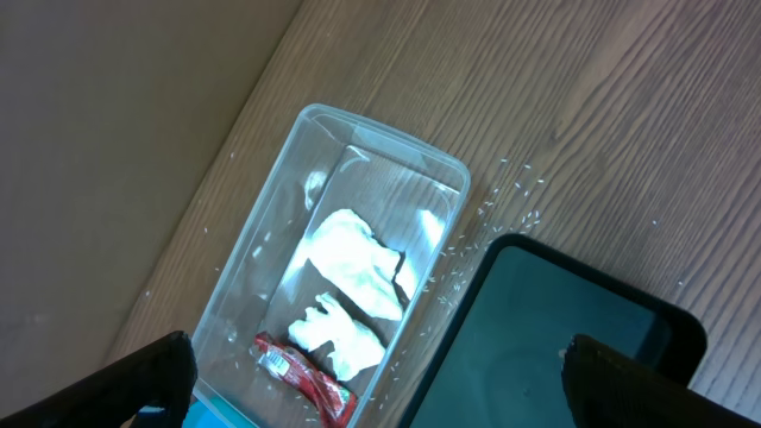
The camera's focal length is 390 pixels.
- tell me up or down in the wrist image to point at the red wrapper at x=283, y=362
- Down
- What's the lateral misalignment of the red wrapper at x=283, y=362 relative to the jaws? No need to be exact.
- 11cm left
